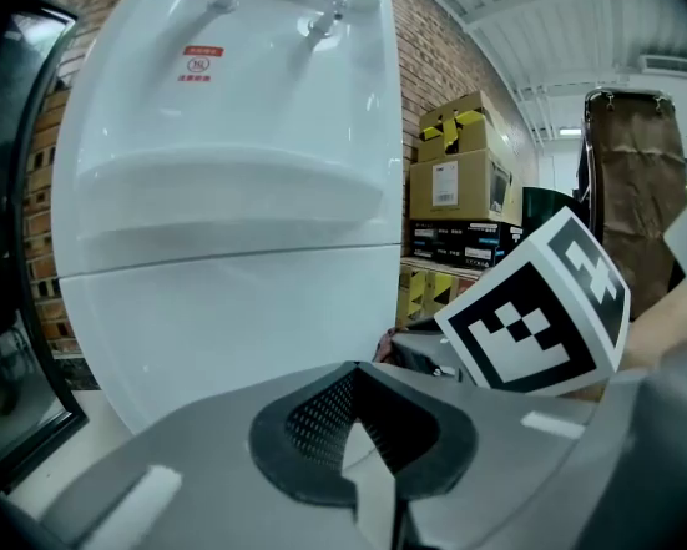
Input: Please compute the straight-line distance between the surface at (358, 332) and the surface at (261, 104). Give it in cm. Leave out the unit.
Output: 22.8
Input: distance from camera to the surface at (261, 104)? Give it in cm. Leave out the unit.
Output: 11.7
Input: What's the camera's distance to the surface at (324, 139)? Give it in cm. Leave out the unit.
Output: 15.3
Input: Say the depth of the surface at (203, 150). Give it in cm. Leave out the unit.
Output: 6.5
